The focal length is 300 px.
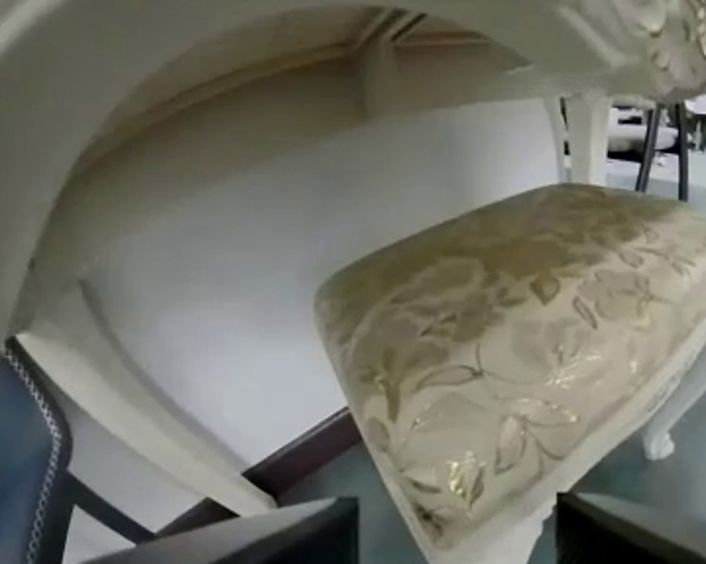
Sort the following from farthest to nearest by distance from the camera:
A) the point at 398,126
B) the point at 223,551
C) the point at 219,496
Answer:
the point at 398,126
the point at 219,496
the point at 223,551

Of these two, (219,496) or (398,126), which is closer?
(219,496)

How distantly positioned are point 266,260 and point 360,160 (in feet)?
0.78

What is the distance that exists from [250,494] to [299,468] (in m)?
0.12

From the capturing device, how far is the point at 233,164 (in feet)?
1.63

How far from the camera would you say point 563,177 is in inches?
26.14

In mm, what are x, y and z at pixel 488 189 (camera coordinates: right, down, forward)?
(285, -219, 622)

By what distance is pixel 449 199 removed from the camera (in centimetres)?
60.6

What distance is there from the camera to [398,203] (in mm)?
585

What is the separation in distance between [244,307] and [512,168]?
628 millimetres

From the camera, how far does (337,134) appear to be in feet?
1.74

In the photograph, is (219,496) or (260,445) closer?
(219,496)

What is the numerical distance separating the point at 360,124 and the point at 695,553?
2.027 feet

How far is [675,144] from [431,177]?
819mm

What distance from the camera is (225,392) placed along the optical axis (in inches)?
21.63

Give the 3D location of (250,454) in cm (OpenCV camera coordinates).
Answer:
(-23.5, 34.0, 57.3)

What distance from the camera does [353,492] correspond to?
0.50 metres

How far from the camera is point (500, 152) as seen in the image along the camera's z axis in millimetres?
607

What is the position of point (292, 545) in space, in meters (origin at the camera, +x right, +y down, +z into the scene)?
(-0.018, 0.053, 0.050)

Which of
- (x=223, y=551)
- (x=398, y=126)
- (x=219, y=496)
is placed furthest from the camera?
(x=398, y=126)

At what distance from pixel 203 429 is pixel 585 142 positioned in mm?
998

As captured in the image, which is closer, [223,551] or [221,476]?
[223,551]

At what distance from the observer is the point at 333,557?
0.06 meters
